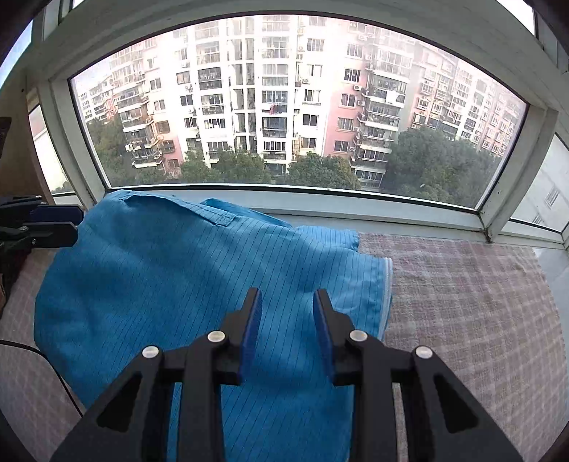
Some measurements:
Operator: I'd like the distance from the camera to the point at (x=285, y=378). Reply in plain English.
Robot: The camera is 11.7 centimeters from the point at (x=285, y=378).
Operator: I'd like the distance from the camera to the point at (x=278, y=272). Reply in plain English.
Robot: The camera is 16.2 centimeters from the point at (x=278, y=272).
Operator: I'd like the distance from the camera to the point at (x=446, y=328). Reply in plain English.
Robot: The camera is 20.6 centimeters from the point at (x=446, y=328).
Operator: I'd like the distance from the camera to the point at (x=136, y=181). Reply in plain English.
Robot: The camera is 37.7 centimeters from the point at (x=136, y=181).
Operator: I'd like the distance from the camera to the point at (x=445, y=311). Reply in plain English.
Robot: The camera is 22.2 centimeters from the point at (x=445, y=311).
